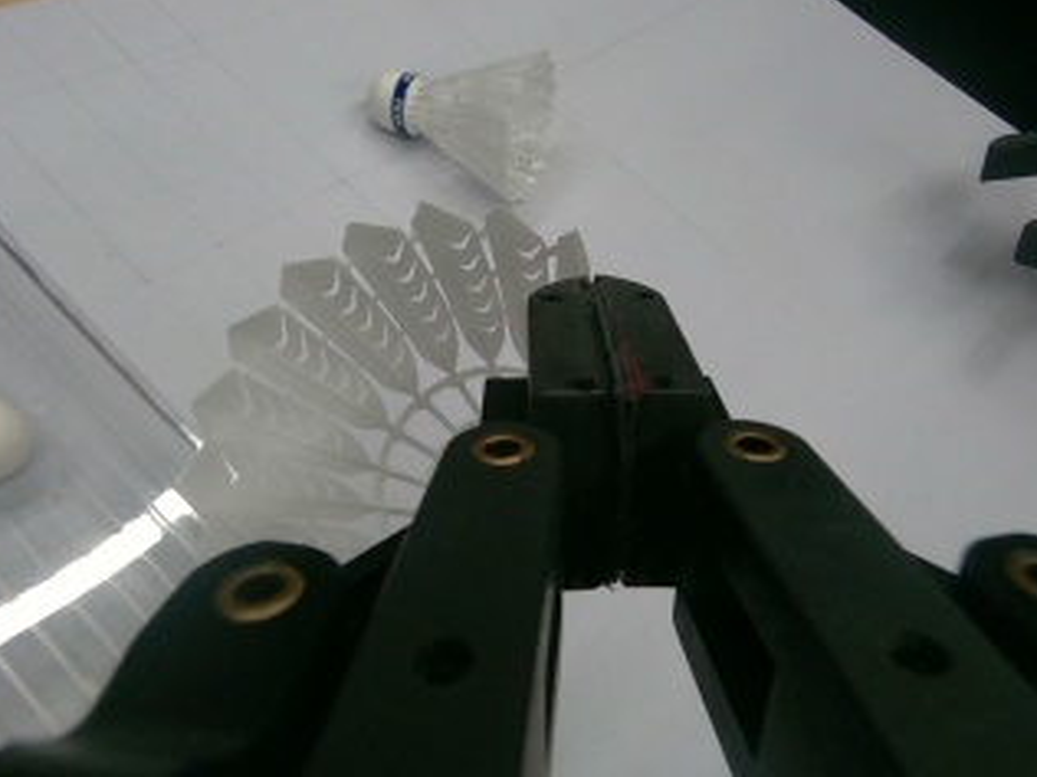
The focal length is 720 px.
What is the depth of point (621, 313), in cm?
11.6
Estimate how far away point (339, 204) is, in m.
0.298
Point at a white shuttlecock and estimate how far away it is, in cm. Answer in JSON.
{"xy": [477, 113], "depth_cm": 28.8}
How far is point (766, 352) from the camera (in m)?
0.322
